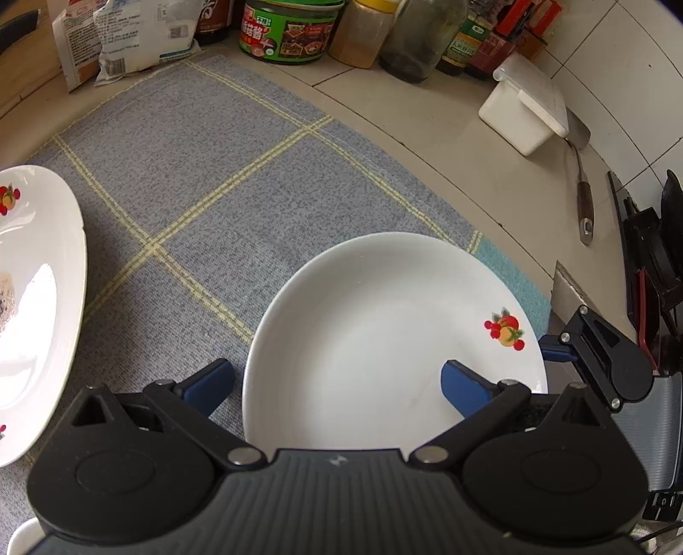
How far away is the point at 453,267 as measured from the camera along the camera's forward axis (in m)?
0.18

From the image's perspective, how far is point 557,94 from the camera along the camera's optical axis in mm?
324

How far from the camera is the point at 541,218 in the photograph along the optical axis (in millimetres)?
288

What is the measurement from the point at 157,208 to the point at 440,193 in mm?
210

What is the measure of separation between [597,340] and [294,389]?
19.9cm

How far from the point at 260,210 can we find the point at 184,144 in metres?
0.08

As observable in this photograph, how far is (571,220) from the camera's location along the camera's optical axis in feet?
1.04

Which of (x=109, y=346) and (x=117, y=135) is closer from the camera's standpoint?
(x=109, y=346)

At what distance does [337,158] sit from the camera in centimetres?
22.0

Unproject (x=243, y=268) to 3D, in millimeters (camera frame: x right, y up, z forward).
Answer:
(-52, 10, 169)

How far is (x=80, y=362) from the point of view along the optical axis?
0.398 ft

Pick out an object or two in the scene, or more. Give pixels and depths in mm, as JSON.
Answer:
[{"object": "spatula", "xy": [583, 188], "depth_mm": 334}, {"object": "white box", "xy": [525, 107], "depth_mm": 274}]

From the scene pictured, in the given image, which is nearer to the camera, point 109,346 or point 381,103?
point 109,346

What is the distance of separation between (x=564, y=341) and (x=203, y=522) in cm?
21.9

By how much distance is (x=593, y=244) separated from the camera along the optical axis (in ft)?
1.05

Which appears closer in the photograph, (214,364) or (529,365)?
(214,364)

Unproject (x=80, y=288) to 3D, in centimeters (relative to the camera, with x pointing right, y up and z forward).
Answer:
(-11.6, -0.1, 10.9)

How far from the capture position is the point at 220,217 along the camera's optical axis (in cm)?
17.6
